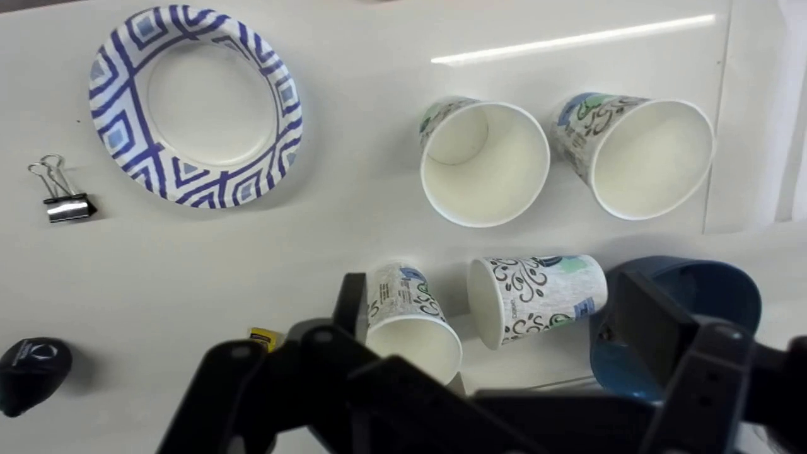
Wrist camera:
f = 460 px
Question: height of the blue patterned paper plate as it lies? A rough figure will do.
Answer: 4 cm.

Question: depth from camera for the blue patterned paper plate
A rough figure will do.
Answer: 38 cm.

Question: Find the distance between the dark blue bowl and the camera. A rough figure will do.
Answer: 49 cm.

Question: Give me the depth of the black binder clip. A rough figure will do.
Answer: 39 cm.

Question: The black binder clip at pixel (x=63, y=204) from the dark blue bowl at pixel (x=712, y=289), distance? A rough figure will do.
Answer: 63 cm.

